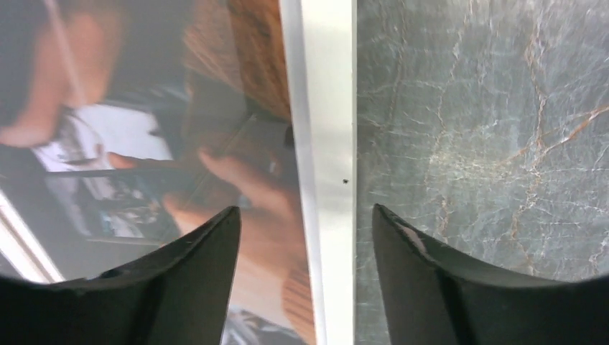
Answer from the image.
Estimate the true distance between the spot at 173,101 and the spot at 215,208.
~3.6 inches.
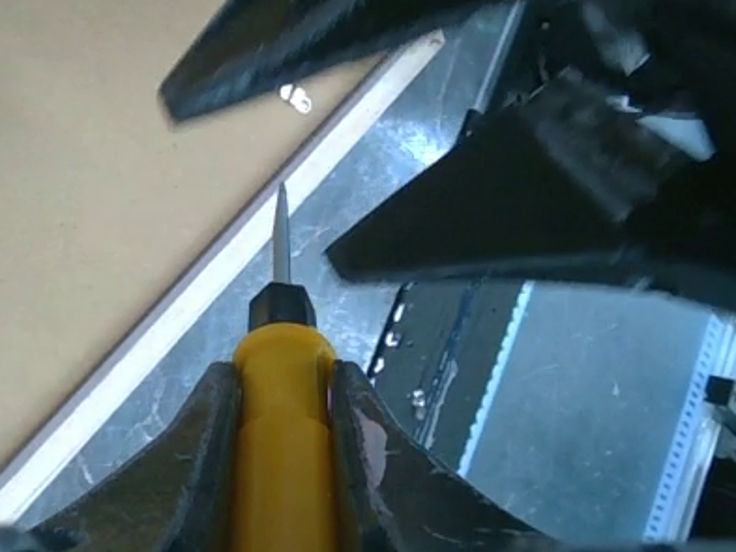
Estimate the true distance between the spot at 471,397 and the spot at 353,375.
~17.1 inches.
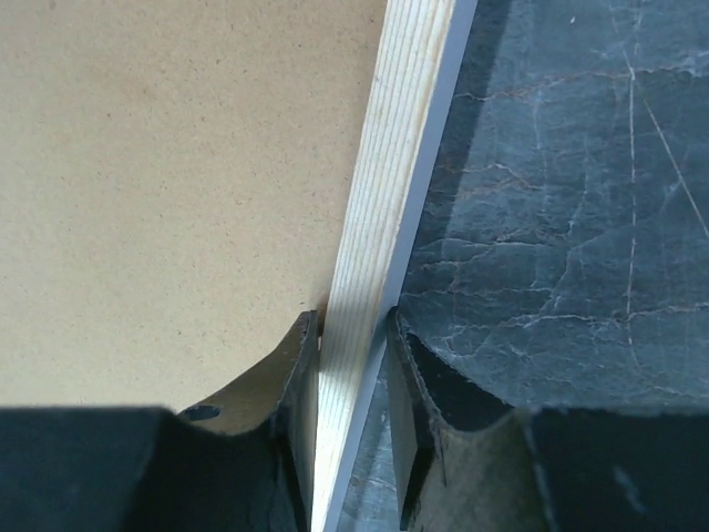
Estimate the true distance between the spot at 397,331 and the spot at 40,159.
~6.1 inches.
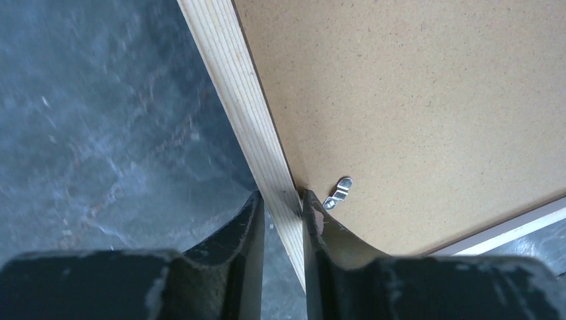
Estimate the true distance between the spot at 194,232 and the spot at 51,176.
~2.8 inches.
